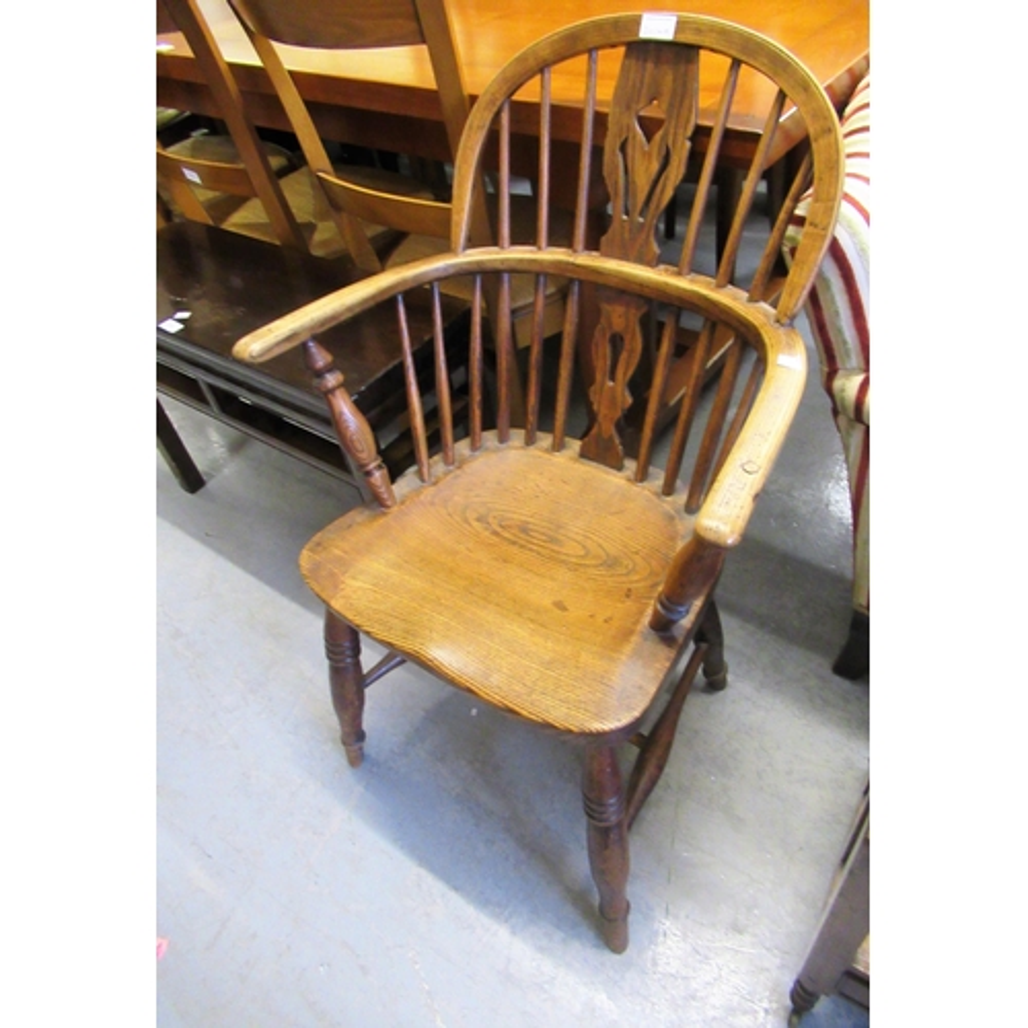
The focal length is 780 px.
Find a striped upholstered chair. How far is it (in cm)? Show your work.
Location: (852, 352)
Edges: (856, 677), (868, 72)
Size in the image = √((868 − 856)² + (677 − 72)²) = 605 px
Actual size ≈ 69.9 cm
Distance from the camera = focal length × actual size / size in the image = 780 × 69.9 / 605 = 90.1 cm
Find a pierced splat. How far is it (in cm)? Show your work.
Location: (636, 216)
Edges: (599, 459), (661, 48)
Size in the image = √((661 − 599)² + (459 − 48)²) = 416 px
Actual size ≈ 46.1 cm
Distance from the camera = focal length × actual size / size in the image = 780 × 46.1 / 416 = 86.4 cm
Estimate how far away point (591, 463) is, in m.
1.02
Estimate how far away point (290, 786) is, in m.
1.14
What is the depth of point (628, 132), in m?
0.84
